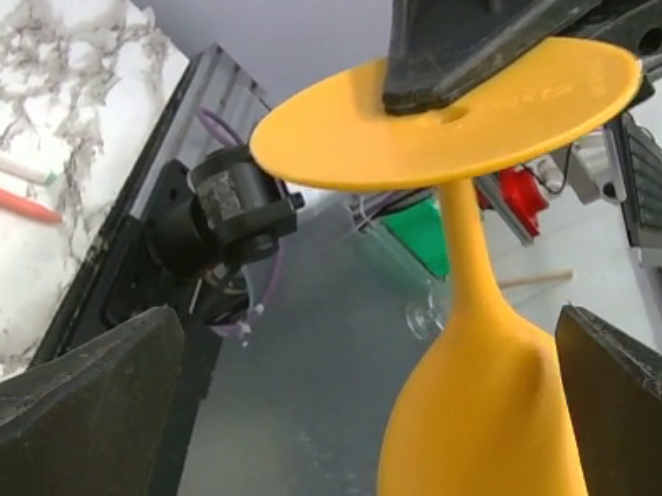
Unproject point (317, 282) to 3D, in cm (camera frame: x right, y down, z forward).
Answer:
(-1.4, 4.0, 78.1)

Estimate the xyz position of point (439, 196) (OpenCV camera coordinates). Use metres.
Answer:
(0.023, -0.011, 0.138)

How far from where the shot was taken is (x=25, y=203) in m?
0.504

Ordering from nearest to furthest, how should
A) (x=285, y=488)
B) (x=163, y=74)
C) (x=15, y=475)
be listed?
(x=15, y=475)
(x=285, y=488)
(x=163, y=74)

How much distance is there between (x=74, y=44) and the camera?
62.1 cm

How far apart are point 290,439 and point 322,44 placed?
454 mm

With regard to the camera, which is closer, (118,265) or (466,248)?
(466,248)

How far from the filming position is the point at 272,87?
0.843 meters

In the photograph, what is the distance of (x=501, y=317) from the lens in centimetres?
14.7

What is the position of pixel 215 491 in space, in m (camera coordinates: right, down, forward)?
(-0.092, 0.196, 0.542)

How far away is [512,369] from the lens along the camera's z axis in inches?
5.72

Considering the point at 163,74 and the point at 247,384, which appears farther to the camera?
the point at 163,74

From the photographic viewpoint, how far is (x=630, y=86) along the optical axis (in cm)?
10.2

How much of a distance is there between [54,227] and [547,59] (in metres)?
0.471

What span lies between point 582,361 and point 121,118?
58.1 cm

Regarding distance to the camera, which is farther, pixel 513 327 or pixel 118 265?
pixel 118 265

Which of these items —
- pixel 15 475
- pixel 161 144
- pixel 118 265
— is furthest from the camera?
pixel 161 144

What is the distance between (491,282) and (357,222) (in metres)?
0.768

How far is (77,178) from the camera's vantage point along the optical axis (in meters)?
0.563

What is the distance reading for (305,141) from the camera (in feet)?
0.400

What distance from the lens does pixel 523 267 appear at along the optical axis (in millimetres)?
3000

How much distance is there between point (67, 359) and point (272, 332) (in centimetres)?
56.5

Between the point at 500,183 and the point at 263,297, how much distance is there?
95.3 cm
